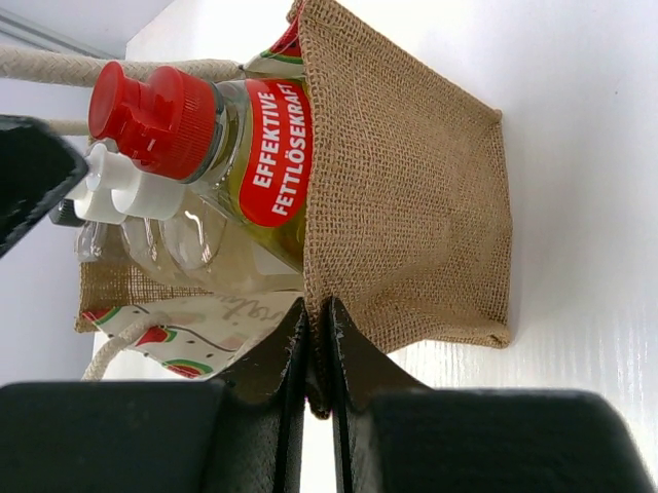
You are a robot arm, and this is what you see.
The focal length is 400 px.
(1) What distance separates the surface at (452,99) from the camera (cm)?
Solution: About 18.9 centimetres.
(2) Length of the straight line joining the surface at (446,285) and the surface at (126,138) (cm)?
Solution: About 14.0 centimetres.
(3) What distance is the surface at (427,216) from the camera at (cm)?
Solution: About 16.1 centimetres.
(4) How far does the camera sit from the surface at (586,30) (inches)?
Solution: About 8.3 inches.
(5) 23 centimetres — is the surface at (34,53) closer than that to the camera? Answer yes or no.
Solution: Yes.
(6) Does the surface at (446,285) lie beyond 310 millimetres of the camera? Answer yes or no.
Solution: No.
